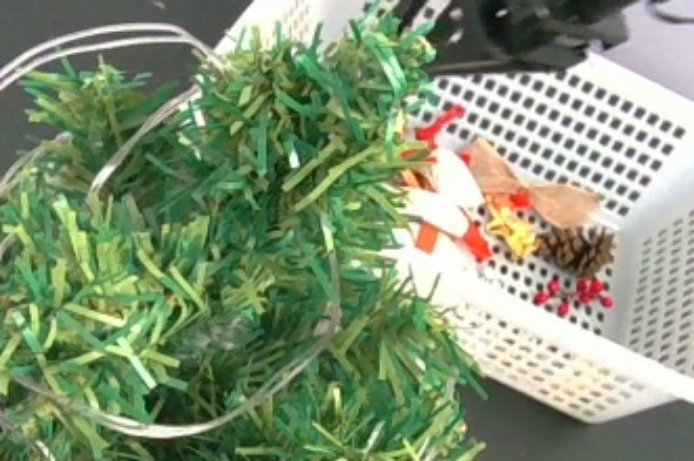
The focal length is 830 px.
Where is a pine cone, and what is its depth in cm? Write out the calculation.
Pixel: (581, 252)
Opposite edges: (541, 253), (613, 253)
Size in pixels = 613 − 541 = 72 px
Actual size ≈ 5.3 cm
Distance from the camera = focal length × actual size / size in pixels = 830 × 5.3 / 72 = 61.1 cm
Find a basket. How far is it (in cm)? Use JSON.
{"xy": [676, 172], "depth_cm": 59.8}
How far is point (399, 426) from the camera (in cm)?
21.8
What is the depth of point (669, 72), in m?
0.806
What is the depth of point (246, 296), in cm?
22.2
